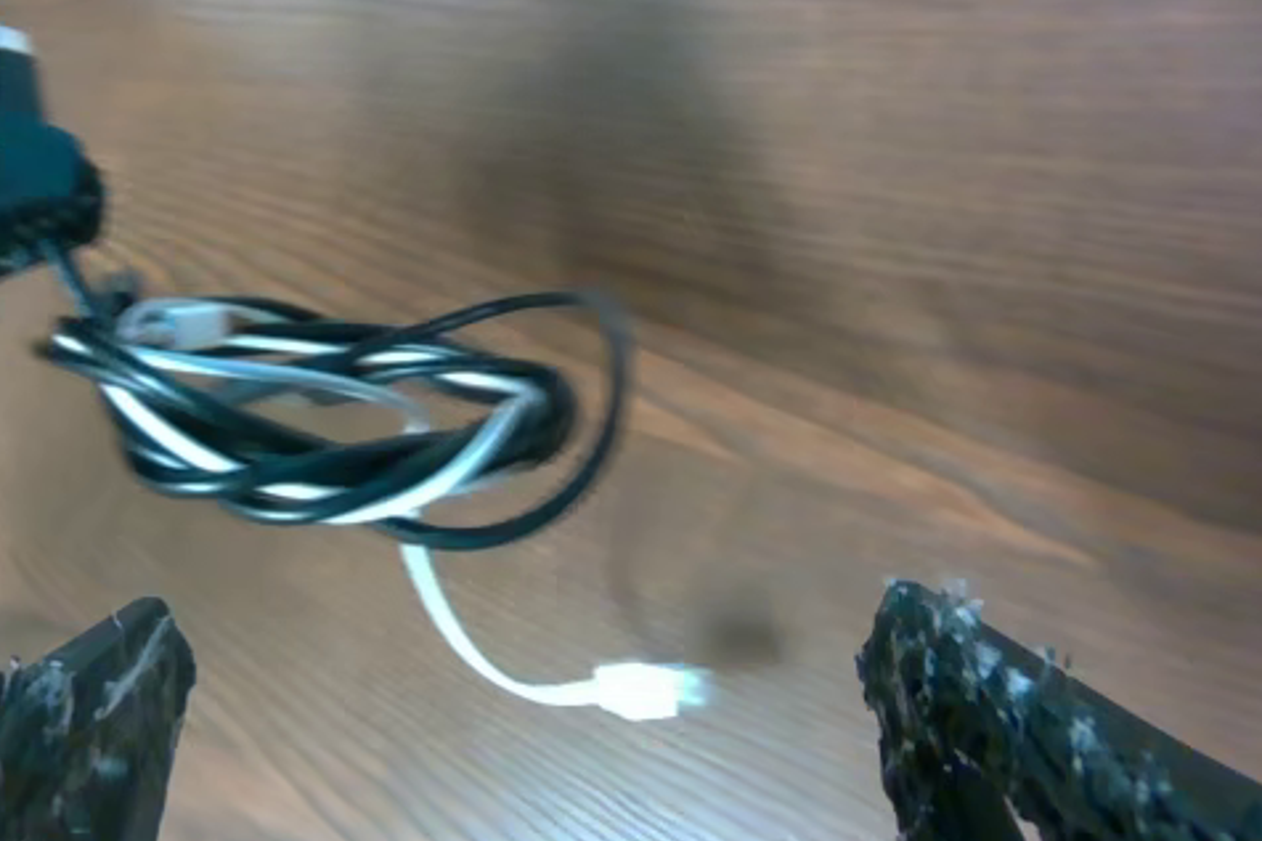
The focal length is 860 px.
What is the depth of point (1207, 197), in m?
0.254
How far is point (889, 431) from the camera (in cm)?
27.4
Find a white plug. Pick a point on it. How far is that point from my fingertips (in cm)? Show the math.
Where the fingertips would meet: at (504, 689), depth ~ 9.5 cm
White plug: at (648, 691), depth ~ 28.0 cm
Ahead = object depth - fingertip depth = 28.0 - 9.5 = 18.5 cm
Right of the fingertips ~ 4.6 cm
Down from the fingertips ~ 6.9 cm
Straight-line distance = sqrt(ahead**2 + right**2 + down**2) = sqrt(18.5**2 + 4.6**2 + 6.9**2) = 20.3 cm
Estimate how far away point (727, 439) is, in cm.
29.9
